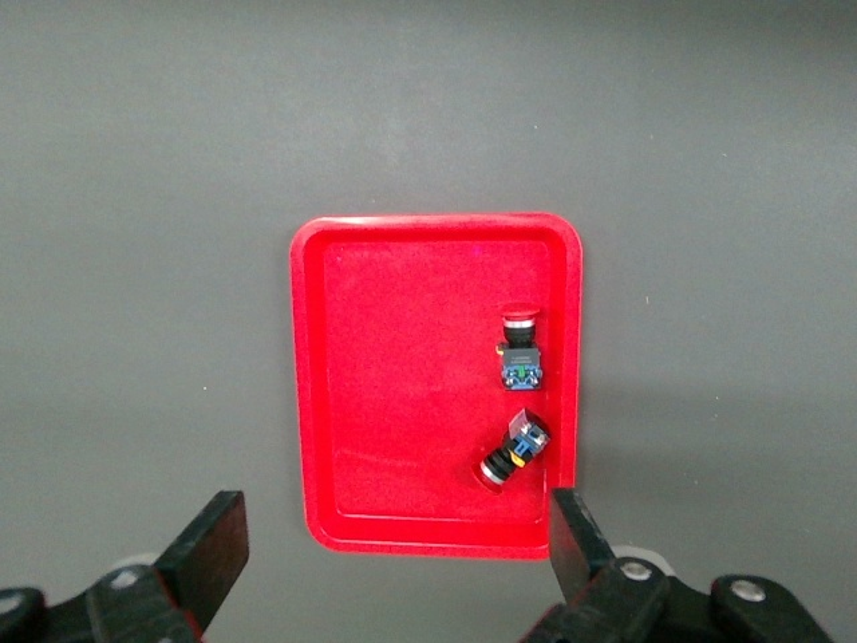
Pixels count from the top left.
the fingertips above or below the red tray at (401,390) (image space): below
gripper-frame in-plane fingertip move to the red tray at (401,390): left 2.2 centimetres and down 3.2 centimetres
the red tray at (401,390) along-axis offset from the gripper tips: 35.3 centimetres
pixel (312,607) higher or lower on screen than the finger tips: lower
